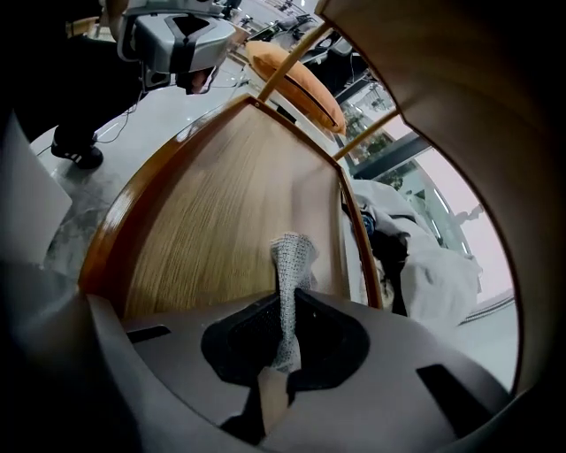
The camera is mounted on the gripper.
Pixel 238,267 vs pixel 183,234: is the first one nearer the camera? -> no
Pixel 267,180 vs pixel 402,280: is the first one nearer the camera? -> yes
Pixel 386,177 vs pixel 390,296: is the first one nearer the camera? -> no
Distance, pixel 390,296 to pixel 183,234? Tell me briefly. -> About 0.415 m.
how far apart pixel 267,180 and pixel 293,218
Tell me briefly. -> Straight line: 0.055 m.
